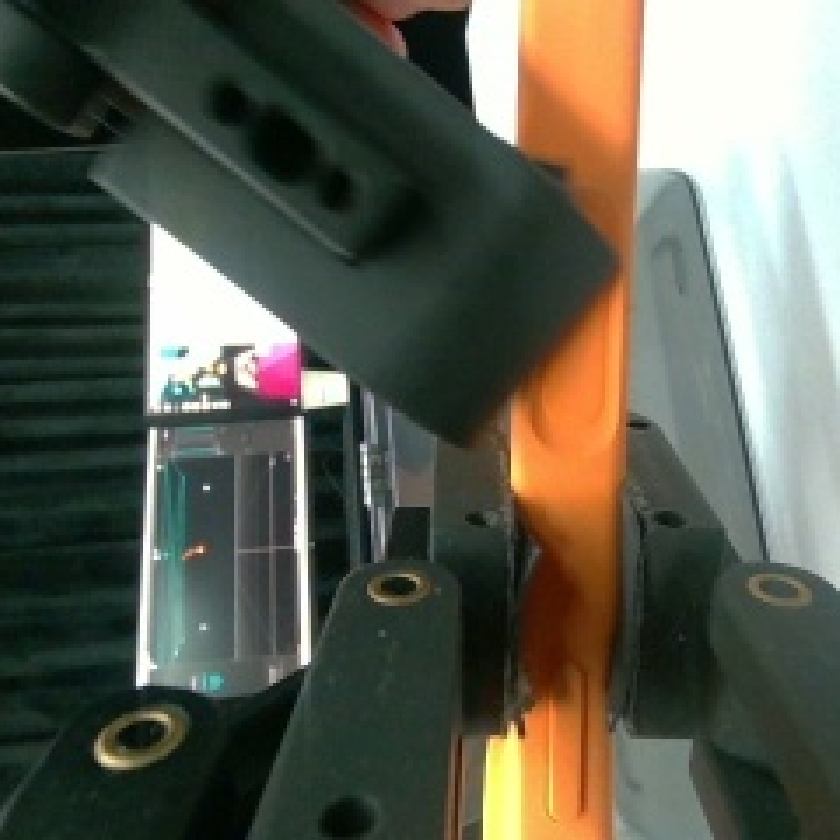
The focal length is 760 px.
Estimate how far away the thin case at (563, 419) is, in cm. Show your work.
Real span: about 1.3 cm
Edges: (513, 417), (625, 422)
Span in pixels = sqrt((625 - 513)^2 + (422 - 417)^2) = 112 px
Distance from the camera = focal length * real span / span in pixels = 760 * 1.3 / 112 = 8.8 cm
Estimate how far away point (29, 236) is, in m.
2.057
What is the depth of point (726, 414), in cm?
22.2
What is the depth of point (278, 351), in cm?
179.1
